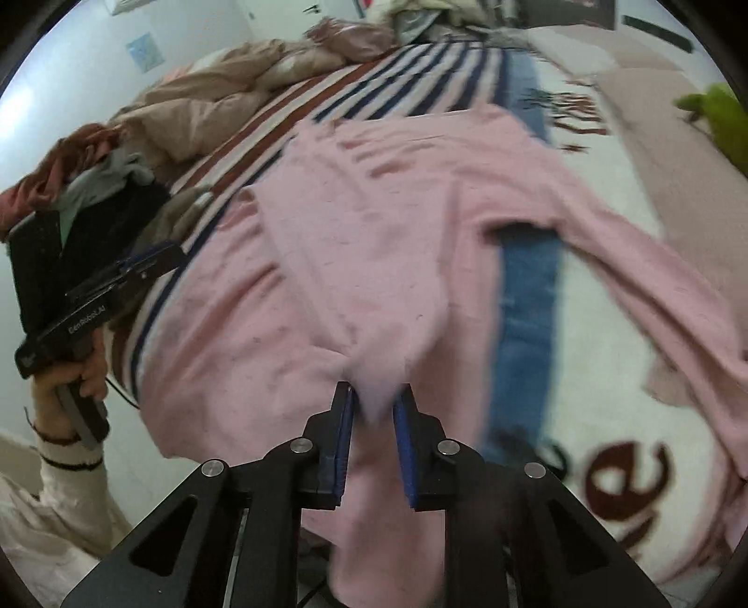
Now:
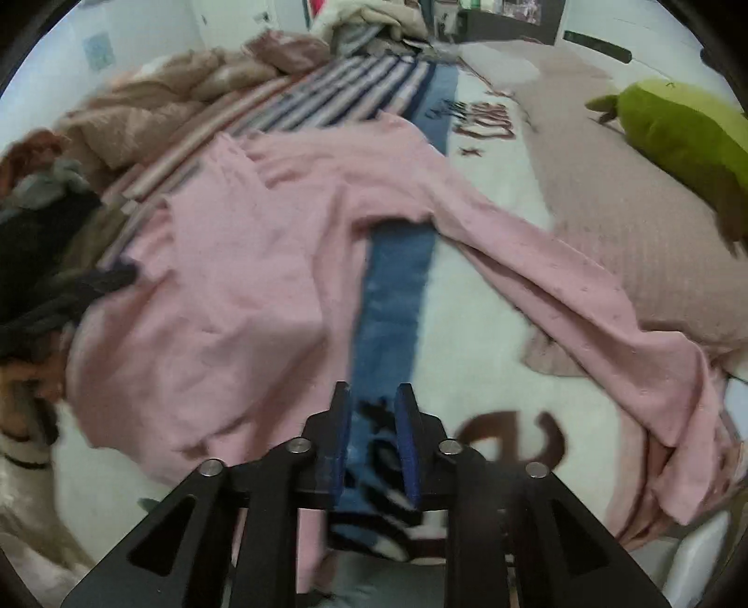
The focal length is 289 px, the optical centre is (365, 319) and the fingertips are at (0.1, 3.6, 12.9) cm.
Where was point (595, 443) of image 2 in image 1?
[693, 474]
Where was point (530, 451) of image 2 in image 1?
[642, 482]
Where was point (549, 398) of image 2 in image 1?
[665, 429]
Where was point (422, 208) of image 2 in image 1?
[549, 213]
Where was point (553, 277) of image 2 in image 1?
[678, 300]
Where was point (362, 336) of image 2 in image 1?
[500, 357]
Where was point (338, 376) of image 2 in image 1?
[475, 400]
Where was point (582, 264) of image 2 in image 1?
[701, 287]
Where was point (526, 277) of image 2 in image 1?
[655, 298]
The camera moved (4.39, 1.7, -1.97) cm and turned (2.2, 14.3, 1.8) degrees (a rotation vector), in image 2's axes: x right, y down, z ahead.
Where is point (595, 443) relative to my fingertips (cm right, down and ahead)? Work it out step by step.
Same point in image 1: (693, 474)
Lens distortion: too large to triangulate
Depth ~ 13.5 cm
Right of the camera ~ 15.5 cm
Down from the camera ~ 8.4 cm
From the fingertips = (right, down, depth) - fingertips = (15.5, 8.4, 13.5) - (0.1, 3.6, 12.9) = (15.4, 4.8, 0.6) cm
Would closing now pinch that exact spot? no
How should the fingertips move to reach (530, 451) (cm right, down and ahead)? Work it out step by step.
Same point in image 1: (642, 482)
Lens distortion: too large to triangulate
Depth ~ 14.6 cm
Right of the camera ~ 10.4 cm
Down from the camera ~ 8.3 cm
From the fingertips = (right, down, depth) - fingertips = (10.4, 8.3, 14.6) - (0.1, 3.6, 12.9) = (10.3, 4.7, 1.7) cm
Would closing now pinch that exact spot? no
